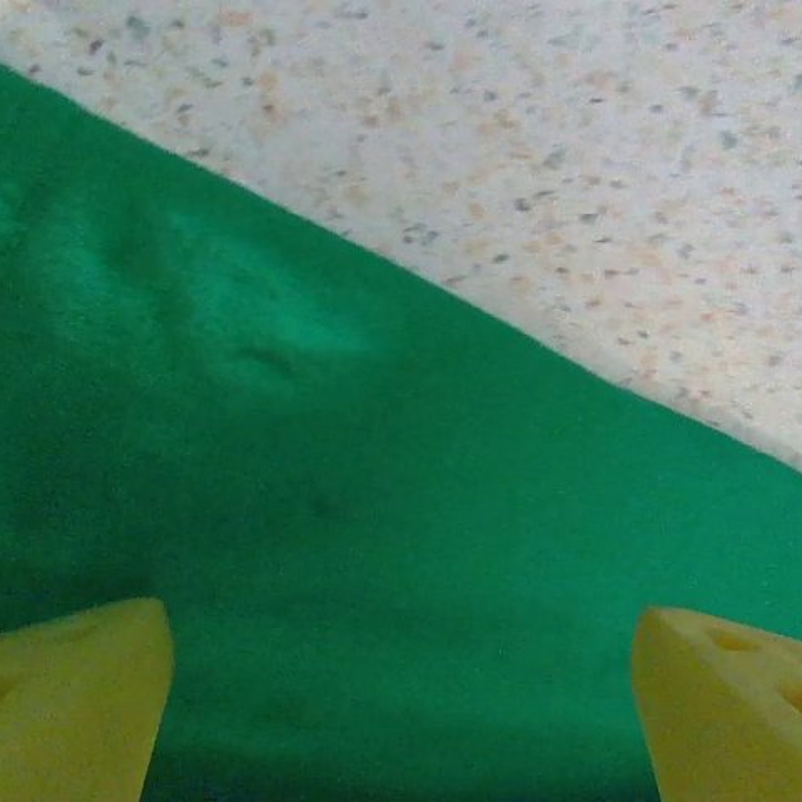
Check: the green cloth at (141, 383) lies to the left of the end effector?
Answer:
yes
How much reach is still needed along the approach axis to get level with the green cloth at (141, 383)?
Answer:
Roughly 25 mm.
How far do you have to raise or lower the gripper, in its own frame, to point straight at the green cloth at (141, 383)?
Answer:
28 mm up.
